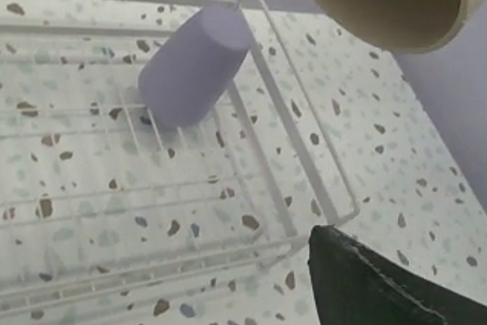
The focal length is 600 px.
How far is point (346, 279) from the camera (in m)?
0.120
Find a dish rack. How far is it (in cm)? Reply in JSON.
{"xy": [2, 132], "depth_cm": 54.5}
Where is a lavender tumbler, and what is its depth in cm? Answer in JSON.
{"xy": [186, 75], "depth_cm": 53.1}
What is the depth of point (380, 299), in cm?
10.2
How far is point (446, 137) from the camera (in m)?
0.918
